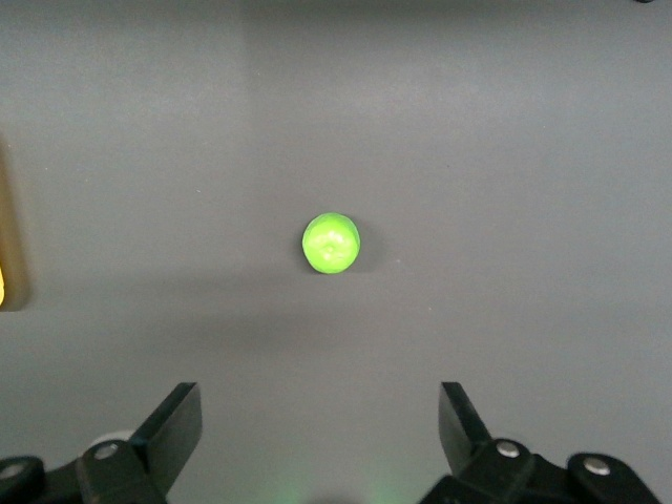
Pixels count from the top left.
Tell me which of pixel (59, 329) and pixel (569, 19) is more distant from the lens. Pixel (59, 329).
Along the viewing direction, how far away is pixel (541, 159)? 546 millimetres.
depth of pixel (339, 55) 517 millimetres.
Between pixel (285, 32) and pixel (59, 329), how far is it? 536 millimetres.
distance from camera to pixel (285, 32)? 511 millimetres.
